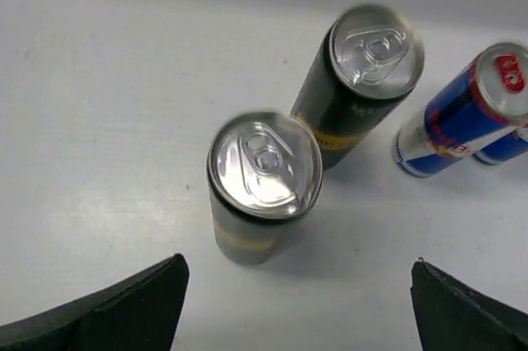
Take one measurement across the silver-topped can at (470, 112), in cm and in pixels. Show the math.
Actual size: about 4.8 cm
Endpoints: (449, 83), (492, 141)
Size in pixels = sqrt((492 - 449)^2 + (141 - 83)^2) = 72 px
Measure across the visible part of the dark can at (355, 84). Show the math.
Actual size: about 5.2 cm
Endpoints: (320, 47), (386, 116)
Size in pixels = sqrt((386 - 320)^2 + (116 - 47)^2) = 95 px
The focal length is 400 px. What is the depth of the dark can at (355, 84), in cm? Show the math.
Distance from the camera = focal length * actual size / size in pixels = 400 * 5.2 / 95 = 21.9 cm
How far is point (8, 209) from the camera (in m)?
0.29
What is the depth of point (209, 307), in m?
0.31
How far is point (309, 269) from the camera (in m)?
0.33
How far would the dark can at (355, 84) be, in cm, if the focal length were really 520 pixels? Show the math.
Distance from the camera = focal length * actual size / size in pixels = 520 * 5.2 / 95 = 28.5 cm
